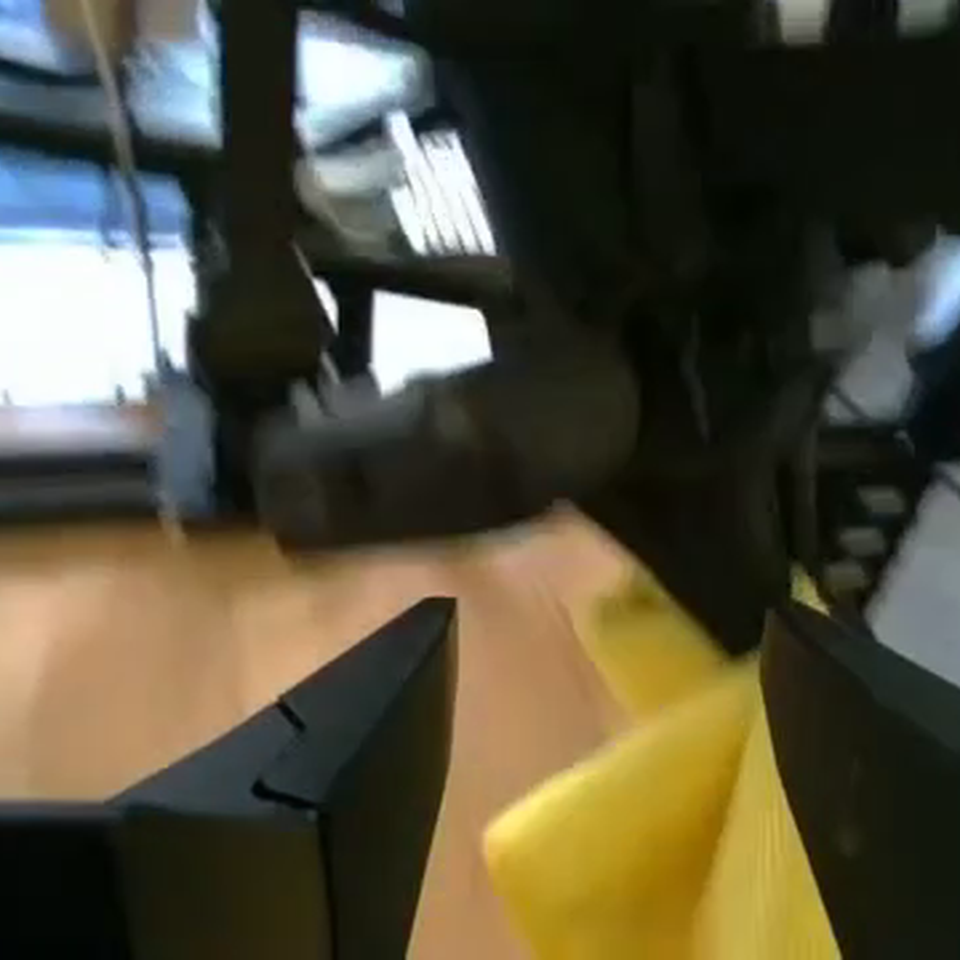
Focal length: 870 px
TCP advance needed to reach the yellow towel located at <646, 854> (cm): 5.1
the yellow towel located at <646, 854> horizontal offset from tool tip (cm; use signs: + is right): +1.3
